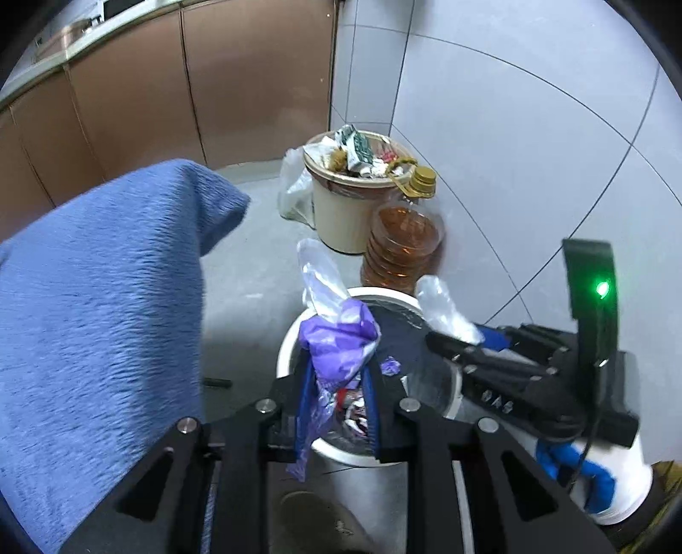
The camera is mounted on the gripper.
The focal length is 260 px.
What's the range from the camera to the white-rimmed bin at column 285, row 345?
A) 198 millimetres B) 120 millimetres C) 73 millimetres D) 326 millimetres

D) 326 millimetres

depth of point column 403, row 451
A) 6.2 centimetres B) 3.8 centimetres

A) 6.2 centimetres

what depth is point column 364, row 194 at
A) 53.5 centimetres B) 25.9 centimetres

A) 53.5 centimetres

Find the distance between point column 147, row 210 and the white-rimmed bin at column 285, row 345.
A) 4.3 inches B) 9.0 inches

B) 9.0 inches

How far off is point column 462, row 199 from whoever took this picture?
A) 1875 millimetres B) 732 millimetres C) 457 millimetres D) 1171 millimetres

C) 457 millimetres

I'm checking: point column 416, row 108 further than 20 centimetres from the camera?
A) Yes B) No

A) Yes

